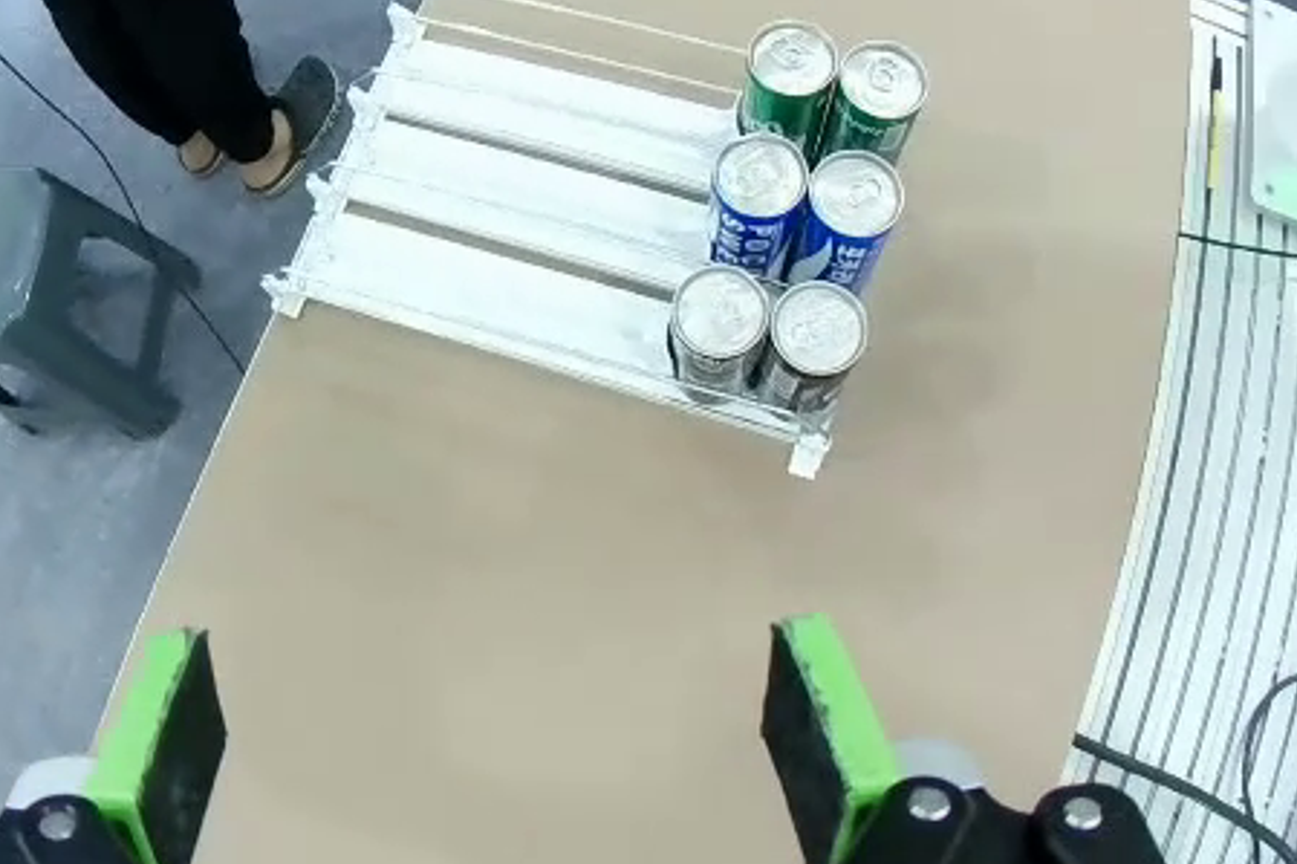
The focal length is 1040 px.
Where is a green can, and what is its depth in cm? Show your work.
Location: (790, 53)
Opposite edges: (747, 80), (830, 94)
Apparent span = sqrt((830 - 747)^2 + (94 - 80)^2) = 84 px
Physical span ≈ 4.8 cm
Depth = focal length * physical span / apparent span = 1040 * 4.8 / 84 = 59.4 cm
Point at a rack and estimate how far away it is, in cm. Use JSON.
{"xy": [512, 209], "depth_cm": 70.8}
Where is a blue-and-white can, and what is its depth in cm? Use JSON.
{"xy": [853, 209], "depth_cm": 52.8}
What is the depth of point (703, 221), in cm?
68.5
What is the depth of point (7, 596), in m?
1.595
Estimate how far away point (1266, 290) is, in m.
0.737
